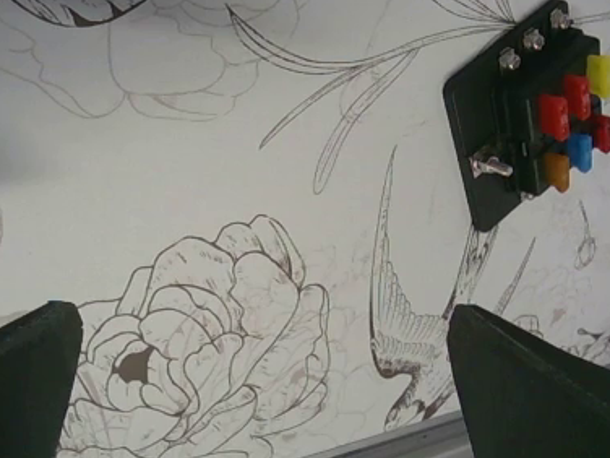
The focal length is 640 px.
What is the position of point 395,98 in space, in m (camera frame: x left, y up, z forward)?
(-0.034, 0.050, 0.245)

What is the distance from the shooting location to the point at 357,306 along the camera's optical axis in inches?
11.16

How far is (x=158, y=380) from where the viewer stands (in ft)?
0.770

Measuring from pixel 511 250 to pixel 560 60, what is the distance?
0.352ft

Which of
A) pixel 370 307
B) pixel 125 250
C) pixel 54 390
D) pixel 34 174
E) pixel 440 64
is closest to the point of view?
pixel 54 390

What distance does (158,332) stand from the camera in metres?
0.225

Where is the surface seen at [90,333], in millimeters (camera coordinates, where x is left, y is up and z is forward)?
(72, -35, 209)

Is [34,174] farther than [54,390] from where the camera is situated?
Yes

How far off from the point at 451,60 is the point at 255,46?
91 millimetres

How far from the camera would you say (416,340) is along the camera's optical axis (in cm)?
32.0

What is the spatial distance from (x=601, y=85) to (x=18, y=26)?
225mm

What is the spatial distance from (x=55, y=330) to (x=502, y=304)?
276 millimetres

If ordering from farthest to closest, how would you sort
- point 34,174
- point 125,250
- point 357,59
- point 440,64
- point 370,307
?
point 370,307
point 440,64
point 357,59
point 125,250
point 34,174

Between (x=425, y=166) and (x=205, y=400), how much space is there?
13.3 cm

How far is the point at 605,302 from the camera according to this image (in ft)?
1.415

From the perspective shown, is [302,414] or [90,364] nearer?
[90,364]

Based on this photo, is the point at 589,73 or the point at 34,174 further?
the point at 589,73

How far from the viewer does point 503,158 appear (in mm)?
280

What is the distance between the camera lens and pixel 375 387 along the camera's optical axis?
0.317 m

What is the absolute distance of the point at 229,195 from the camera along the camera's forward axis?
0.719 feet

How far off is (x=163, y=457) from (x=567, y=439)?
19.6 centimetres

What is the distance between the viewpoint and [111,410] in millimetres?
227

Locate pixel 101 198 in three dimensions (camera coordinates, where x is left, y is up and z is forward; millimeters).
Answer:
(63, 9, 192)
